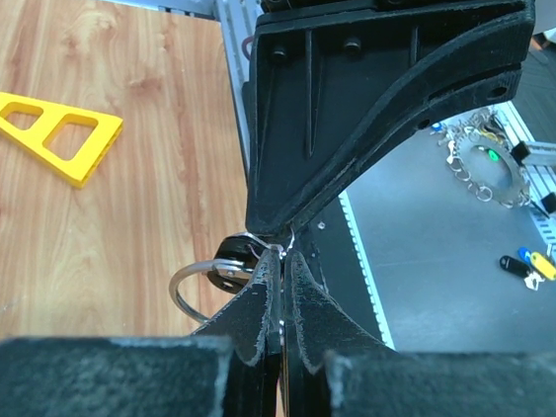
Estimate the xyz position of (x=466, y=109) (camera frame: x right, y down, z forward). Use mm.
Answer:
(79, -42, 176)

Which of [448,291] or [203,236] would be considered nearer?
[203,236]

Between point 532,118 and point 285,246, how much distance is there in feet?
9.54

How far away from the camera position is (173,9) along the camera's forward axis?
0.68 m

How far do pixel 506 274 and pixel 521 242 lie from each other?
7.9cm

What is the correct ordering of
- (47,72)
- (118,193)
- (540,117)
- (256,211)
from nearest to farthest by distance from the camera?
1. (256,211)
2. (118,193)
3. (47,72)
4. (540,117)

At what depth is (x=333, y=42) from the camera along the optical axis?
0.16 metres

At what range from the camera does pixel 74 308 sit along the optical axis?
1.242 feet

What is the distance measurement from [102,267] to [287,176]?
0.993ft

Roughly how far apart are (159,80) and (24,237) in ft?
0.86

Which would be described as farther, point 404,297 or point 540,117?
point 540,117

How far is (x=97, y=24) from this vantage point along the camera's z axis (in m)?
0.57

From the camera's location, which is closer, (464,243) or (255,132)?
(255,132)

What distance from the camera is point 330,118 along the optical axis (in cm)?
16.3

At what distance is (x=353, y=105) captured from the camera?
16.0 centimetres

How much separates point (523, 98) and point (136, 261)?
2901 mm

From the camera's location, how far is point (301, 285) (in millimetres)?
111

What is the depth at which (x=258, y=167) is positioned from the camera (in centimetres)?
16.9

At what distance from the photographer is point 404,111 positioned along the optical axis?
160 millimetres

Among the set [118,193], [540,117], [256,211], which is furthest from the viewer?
[540,117]

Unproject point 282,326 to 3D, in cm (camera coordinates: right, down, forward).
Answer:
(0.1, 2.4, 8.6)

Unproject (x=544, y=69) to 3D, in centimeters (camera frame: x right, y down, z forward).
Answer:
(190.9, -99.4, 299.0)

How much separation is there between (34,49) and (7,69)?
4.5 cm
